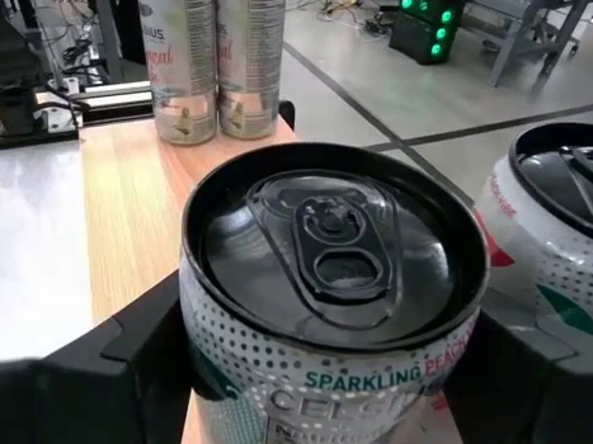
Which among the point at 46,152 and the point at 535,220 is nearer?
the point at 535,220

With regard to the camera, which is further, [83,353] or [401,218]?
[401,218]

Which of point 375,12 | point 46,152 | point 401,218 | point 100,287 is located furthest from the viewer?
point 375,12

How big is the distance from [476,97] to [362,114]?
898 mm

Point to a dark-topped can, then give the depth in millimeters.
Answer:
[329,291], 70 millimeters

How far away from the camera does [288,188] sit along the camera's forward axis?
87 mm

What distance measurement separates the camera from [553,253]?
0.295ft

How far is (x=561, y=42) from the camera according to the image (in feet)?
10.00

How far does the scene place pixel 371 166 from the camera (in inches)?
3.69

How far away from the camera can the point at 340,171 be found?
0.09 m

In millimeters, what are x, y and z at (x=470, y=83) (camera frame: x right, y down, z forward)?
(1245, -1001, 3018)

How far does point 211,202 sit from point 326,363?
0.129 feet

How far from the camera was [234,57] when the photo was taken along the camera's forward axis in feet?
1.09

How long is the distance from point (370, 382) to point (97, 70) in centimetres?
253.7

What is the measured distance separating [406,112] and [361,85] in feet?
1.46

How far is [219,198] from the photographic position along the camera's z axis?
0.276 feet

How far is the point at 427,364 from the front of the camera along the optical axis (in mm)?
67

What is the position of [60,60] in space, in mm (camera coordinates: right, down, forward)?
(-1397, -958, 2323)
